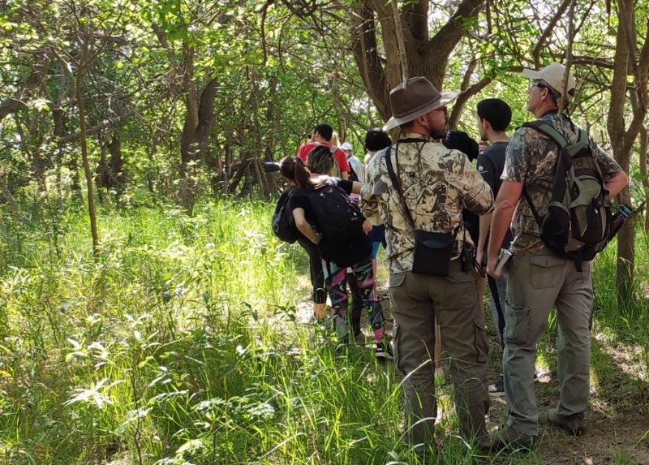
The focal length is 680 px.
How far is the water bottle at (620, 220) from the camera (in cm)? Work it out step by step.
Endpoints: (632, 208), (608, 240)
Actual size ≈ 22.4 cm
Size in the image = √((632 − 608)² + (240 − 208)²) = 40 px
Distance = focal length × actual size ÷ size in the image = 680 × 22.4 ÷ 40 = 380.8 cm
